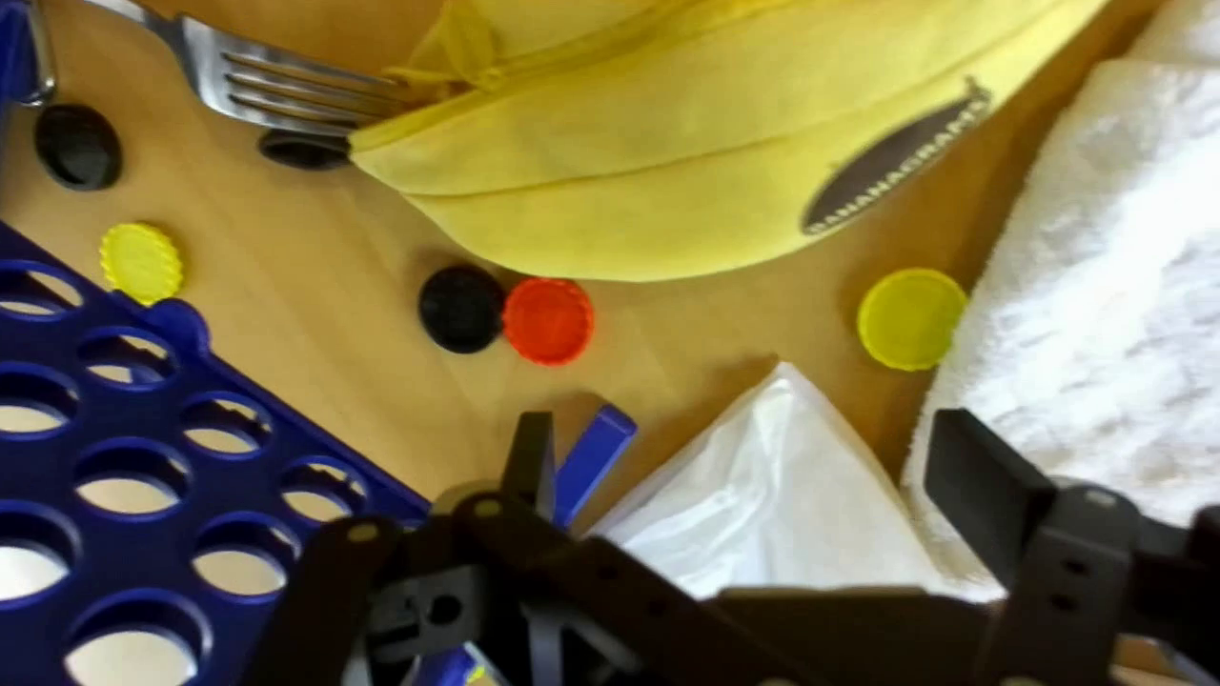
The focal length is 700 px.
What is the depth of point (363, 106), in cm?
21.6
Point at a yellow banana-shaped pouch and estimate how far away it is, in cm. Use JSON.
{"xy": [645, 141], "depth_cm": 17.8}
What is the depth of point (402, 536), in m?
0.11
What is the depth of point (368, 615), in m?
0.09
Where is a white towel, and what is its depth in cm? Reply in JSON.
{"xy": [1082, 363], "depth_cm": 19.2}
